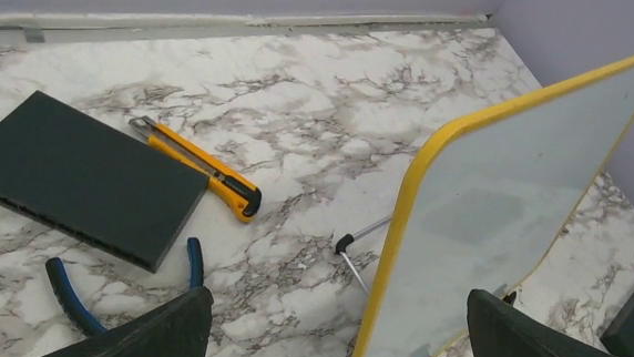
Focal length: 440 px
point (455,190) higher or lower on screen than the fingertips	higher
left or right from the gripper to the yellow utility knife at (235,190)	left
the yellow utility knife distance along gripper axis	22.7 centimetres
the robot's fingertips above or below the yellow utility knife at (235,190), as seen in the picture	below
